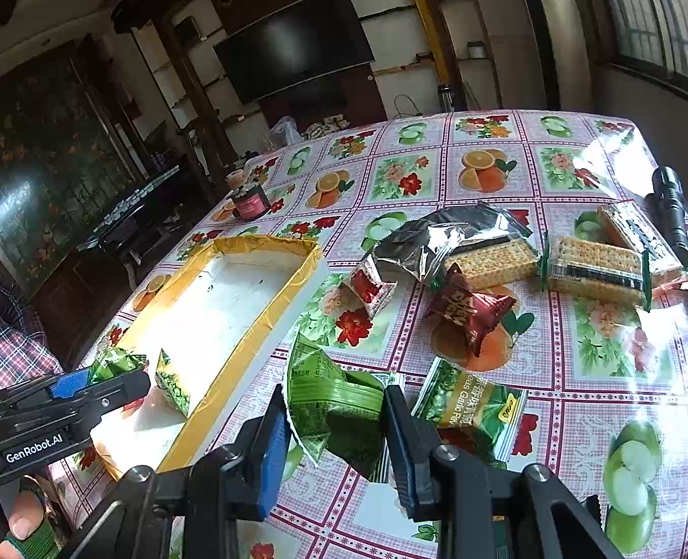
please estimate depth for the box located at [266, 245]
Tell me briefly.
From where the picture was taken, the box located at [266, 245] is about 0.366 m away.
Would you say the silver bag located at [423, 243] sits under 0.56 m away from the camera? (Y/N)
Y
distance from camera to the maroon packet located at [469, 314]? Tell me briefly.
The maroon packet located at [469, 314] sits 0.204 m from the camera.
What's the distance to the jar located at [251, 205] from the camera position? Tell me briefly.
The camera sees the jar located at [251, 205] at a depth of 0.511 m.
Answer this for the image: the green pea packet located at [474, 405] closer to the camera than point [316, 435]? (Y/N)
N
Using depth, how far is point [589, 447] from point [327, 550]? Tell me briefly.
The 3D distance between point [589, 447] and point [327, 550] comes to 0.171 m.
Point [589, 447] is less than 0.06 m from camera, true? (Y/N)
N
